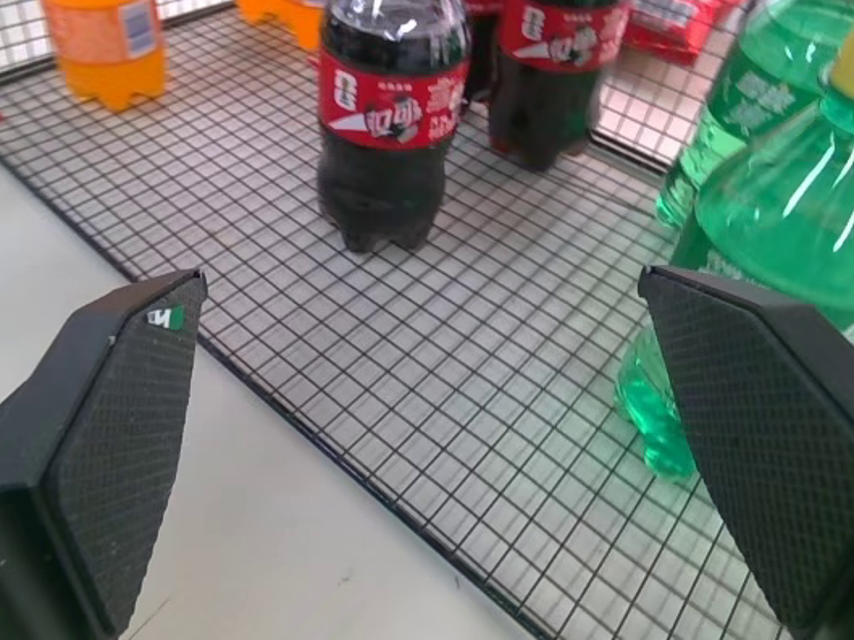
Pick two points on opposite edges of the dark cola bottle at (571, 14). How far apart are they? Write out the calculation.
Actual size ≈ 6.0 cm
Edges: (505, 2), (626, 25)
Size in pixels = √((626 - 505)² + (25 - 2)²) = 123 px
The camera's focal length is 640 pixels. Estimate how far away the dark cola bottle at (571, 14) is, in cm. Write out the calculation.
Distance from the camera = focal length · actual size / size in pixels = 640 · 6.0 / 123 = 31.2 cm
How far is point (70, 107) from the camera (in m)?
0.39
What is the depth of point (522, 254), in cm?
32.3
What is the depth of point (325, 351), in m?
0.27
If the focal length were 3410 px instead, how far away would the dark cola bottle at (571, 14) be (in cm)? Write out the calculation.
Distance from the camera = focal length · actual size / size in pixels = 3410 · 6.0 / 123 = 166.3 cm
